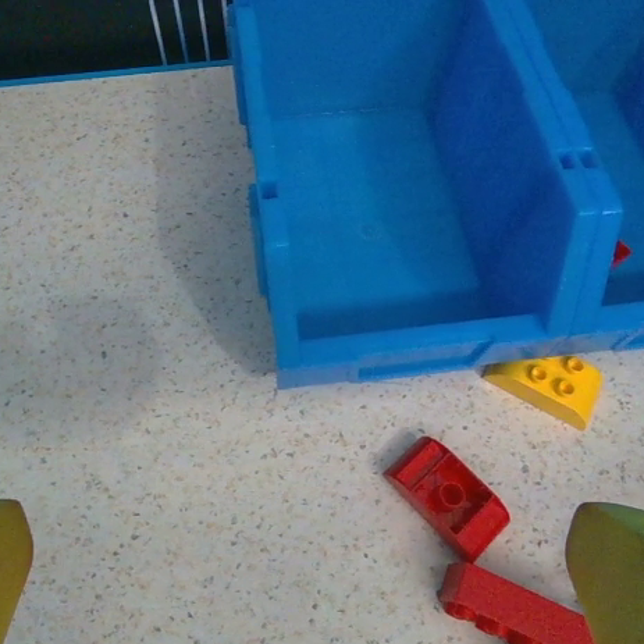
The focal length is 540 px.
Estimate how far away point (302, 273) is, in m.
0.355
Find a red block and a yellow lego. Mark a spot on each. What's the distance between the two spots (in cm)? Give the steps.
Red block: pixel (431, 479), depth ≈ 28.7 cm
Yellow lego: pixel (561, 385), depth ≈ 30.4 cm
Gap in the image plane ≈ 9.1 cm
Depth gap = 30.4 − 28.7 = 1.7 cm
Total distance = √(gap in the image plane² + depth gap²) = √(9.1² + 1.7²) = 9.3 cm
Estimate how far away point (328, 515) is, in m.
0.294
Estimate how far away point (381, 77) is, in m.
0.386
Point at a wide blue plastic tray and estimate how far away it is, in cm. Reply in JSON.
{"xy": [441, 216], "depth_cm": 37.4}
